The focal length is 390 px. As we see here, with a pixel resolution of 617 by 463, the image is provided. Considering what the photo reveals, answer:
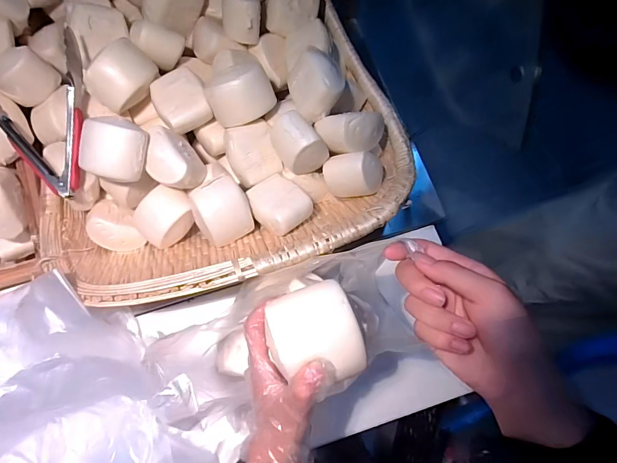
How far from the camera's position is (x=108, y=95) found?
494 mm

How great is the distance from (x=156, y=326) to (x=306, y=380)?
0.331m

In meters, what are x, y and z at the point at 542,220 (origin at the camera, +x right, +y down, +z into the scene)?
(0.392, -0.019, 0.678)

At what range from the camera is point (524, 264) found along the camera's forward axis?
2.454ft

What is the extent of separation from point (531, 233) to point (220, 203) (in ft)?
1.816

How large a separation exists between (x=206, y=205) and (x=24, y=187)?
0.928 feet

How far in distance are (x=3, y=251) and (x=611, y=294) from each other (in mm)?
907

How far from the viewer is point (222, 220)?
479mm

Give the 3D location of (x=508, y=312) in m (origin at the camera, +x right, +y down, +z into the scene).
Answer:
(0.130, 0.053, 0.262)

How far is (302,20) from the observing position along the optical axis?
0.573 metres

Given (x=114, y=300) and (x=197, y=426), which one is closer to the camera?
(x=197, y=426)

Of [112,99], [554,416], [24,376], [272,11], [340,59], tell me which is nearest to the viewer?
[554,416]

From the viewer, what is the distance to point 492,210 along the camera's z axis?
1205 millimetres

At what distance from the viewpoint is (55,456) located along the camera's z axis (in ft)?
1.542

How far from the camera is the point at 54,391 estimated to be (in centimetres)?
45.7

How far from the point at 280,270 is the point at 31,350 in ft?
1.054

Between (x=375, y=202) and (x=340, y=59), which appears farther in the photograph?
(x=340, y=59)

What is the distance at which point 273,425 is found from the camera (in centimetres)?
31.7

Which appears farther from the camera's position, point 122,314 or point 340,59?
point 340,59

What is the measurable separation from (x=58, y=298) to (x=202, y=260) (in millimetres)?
174

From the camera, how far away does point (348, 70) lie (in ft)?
2.061

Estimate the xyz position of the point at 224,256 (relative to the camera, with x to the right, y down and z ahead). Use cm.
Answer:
(-11.0, 3.3, 49.5)

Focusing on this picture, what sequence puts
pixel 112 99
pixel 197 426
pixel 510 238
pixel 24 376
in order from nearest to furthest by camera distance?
1. pixel 197 426
2. pixel 24 376
3. pixel 112 99
4. pixel 510 238
